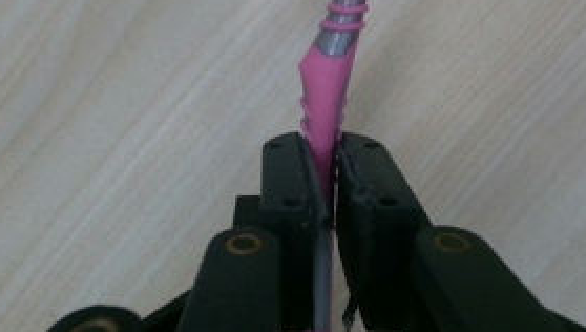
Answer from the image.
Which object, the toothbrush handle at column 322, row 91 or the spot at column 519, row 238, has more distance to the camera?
The spot at column 519, row 238.

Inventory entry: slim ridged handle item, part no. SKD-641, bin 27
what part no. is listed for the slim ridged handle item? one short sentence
The listed part no. is SKD-641.

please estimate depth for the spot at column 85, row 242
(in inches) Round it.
6 inches.

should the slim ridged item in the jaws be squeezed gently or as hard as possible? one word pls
Gently

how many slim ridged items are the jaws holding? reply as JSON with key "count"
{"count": 1}

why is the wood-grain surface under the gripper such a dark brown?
It isn't dark brown, it's a pale, light wood-grain surface.

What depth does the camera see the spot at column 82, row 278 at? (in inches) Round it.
6 inches.

